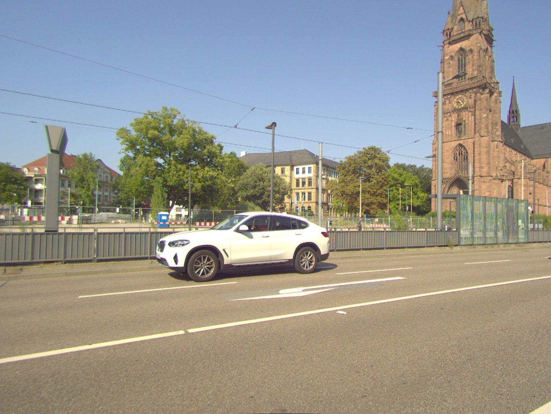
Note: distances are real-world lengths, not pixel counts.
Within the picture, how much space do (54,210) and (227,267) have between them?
5.07 m

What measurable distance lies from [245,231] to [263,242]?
0.52 meters

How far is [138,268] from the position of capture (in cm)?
956

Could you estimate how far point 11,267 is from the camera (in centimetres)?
864

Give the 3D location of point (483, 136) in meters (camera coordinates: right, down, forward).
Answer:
(48.20, -15.63, 77.11)

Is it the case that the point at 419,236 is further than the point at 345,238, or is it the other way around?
the point at 419,236

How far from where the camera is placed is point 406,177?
7549cm

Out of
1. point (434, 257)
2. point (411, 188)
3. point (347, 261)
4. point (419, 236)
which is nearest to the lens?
point (347, 261)

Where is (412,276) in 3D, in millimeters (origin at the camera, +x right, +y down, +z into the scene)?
(3345, 1639, 8161)

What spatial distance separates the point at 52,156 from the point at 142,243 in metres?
3.23

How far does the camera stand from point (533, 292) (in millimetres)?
6666

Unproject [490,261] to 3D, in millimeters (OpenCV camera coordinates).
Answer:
(7707, 1865, 11877)

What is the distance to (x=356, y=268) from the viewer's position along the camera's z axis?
984 centimetres

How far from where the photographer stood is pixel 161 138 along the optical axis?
6090 cm

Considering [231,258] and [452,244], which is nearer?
[231,258]

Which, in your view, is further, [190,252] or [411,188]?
[411,188]

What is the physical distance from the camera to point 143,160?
56490mm

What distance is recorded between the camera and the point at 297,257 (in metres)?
9.08

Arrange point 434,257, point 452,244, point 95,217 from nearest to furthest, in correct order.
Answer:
point 434,257
point 452,244
point 95,217

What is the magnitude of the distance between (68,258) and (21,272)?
1.27m

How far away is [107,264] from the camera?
9.52 meters

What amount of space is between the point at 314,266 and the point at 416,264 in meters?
3.77

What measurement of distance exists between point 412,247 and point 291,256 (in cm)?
916
